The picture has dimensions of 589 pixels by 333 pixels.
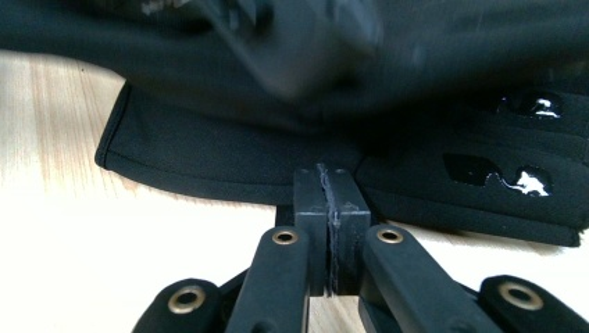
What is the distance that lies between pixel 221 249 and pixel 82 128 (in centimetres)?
10.2

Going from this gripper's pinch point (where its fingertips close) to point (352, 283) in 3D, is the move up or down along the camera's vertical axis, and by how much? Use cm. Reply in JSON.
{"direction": "down", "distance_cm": 2.3}

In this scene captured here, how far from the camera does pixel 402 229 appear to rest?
2.70 inches

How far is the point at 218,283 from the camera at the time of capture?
0.101 meters

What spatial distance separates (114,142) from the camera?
0.402 ft

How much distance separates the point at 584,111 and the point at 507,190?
0.040 m

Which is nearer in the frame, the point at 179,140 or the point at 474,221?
the point at 474,221

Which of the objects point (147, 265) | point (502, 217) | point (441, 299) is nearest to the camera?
point (441, 299)

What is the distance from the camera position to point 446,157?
3.91 inches

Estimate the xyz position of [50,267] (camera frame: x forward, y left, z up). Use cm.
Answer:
(11.6, 9.4, -3.9)

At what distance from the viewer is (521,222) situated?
0.090 metres

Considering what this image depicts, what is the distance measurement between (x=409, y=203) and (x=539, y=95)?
0.061 meters

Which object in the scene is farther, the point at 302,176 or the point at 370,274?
the point at 302,176

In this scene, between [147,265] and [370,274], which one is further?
[147,265]

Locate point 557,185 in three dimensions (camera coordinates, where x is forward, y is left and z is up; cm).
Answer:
(9.0, -8.0, -0.6)

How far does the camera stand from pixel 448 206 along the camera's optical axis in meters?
0.094

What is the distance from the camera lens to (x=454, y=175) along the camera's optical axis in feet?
0.316

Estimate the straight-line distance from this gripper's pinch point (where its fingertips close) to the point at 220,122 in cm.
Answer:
4.4

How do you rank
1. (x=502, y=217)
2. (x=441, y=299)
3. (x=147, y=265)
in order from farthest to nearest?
(x=147, y=265) > (x=502, y=217) > (x=441, y=299)

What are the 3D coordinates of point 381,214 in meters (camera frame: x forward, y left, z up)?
(0.097, -0.028, -0.015)

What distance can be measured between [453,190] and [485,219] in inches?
0.48

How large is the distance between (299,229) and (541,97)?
0.098m

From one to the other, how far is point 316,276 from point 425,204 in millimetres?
44

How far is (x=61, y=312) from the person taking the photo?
10.7cm

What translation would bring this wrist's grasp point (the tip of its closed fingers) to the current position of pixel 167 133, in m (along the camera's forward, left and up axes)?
(0.006, 0.058, 0.019)

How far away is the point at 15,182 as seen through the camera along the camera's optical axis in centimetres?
14.0

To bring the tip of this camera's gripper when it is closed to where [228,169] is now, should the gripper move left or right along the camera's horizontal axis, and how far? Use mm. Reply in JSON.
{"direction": "left", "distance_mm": 32}
